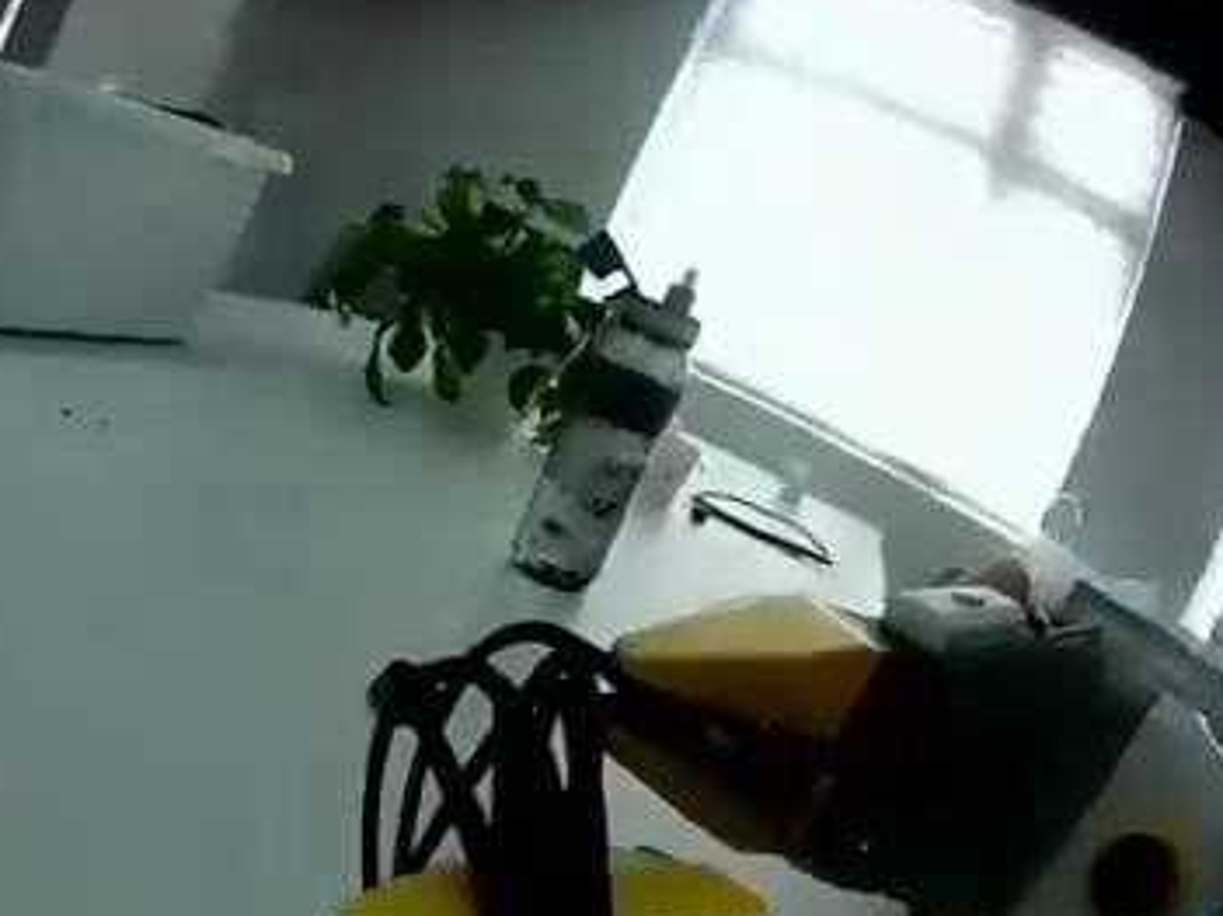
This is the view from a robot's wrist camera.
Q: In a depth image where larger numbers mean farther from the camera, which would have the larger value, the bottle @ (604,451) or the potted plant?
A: The potted plant.
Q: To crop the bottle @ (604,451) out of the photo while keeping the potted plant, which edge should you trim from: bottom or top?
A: Bottom.
